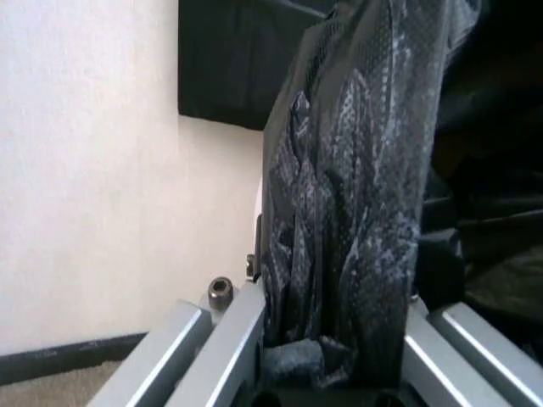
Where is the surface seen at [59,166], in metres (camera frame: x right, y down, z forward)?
(-0.272, -0.039, 0.350)

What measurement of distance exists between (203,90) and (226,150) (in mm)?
87

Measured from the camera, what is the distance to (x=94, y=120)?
1.107ft

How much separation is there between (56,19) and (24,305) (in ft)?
1.135

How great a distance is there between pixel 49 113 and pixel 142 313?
1.009ft

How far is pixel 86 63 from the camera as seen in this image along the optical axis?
30.7 centimetres

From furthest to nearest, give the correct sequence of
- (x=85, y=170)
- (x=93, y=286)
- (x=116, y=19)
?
(x=93, y=286), (x=85, y=170), (x=116, y=19)

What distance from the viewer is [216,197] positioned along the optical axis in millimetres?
445

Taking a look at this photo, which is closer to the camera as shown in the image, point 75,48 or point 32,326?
point 75,48

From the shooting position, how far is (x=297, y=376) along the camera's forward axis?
78 mm

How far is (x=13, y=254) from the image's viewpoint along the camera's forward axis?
0.387m

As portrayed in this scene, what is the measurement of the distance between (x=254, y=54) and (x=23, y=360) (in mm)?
552

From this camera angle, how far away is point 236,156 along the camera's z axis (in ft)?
1.379

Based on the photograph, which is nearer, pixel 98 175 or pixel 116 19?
pixel 116 19

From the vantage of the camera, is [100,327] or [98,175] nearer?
[98,175]

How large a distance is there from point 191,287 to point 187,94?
29.2 centimetres

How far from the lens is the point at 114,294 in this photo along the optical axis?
1.562 feet

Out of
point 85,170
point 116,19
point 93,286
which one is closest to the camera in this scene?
point 116,19

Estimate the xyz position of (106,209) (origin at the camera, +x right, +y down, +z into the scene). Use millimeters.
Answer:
(-240, 3, 398)

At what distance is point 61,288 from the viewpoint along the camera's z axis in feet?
1.434

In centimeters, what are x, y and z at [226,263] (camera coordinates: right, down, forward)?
(-8.4, 8.0, 52.0)

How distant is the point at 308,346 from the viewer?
3.12 inches

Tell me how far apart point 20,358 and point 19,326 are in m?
0.059
